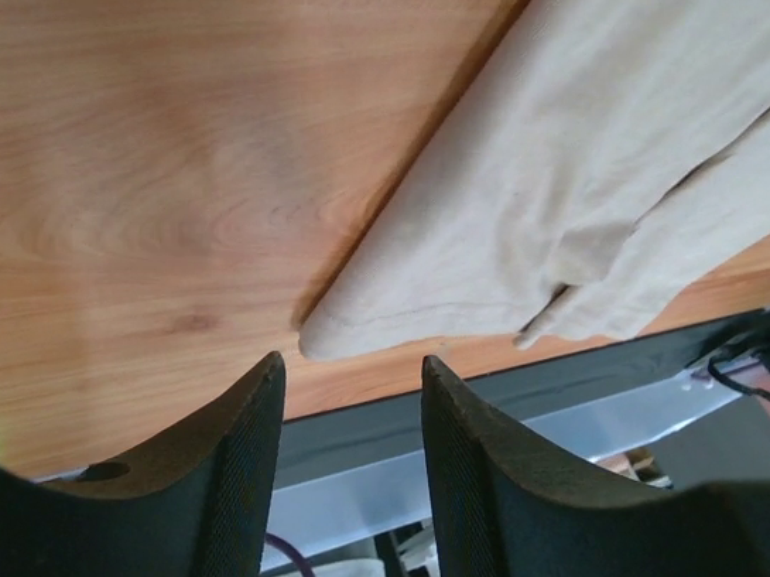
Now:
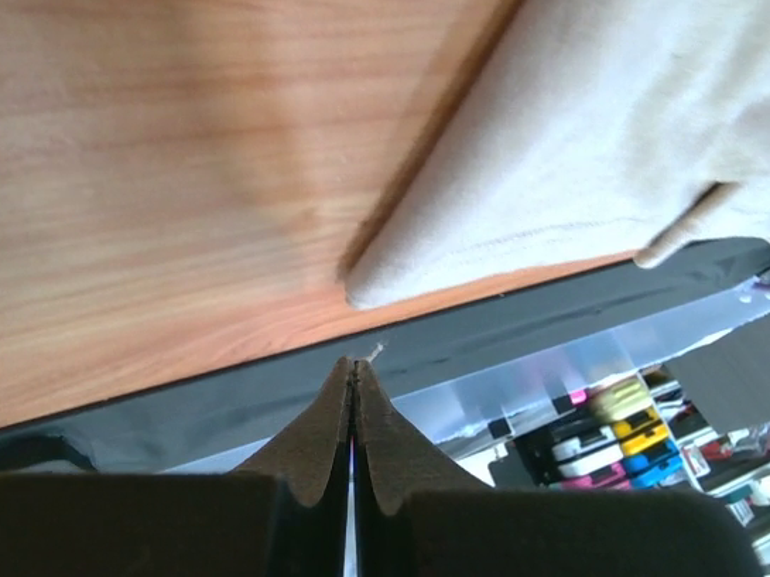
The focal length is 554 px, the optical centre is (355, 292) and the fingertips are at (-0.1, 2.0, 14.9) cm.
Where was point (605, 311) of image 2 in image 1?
[564, 391]
